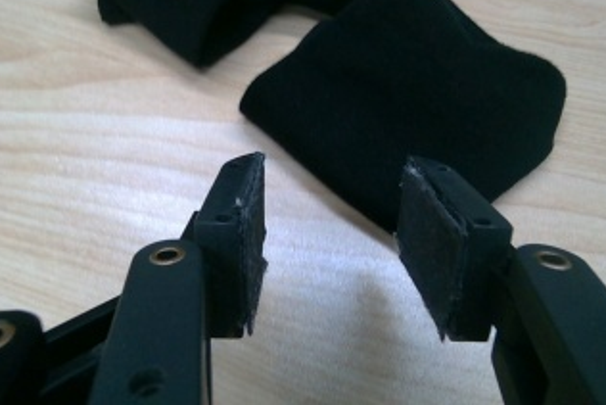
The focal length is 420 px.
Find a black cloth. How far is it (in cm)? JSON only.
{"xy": [396, 85], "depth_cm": 13.8}
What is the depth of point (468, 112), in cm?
13.8
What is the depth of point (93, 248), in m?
0.12
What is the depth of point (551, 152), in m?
0.15
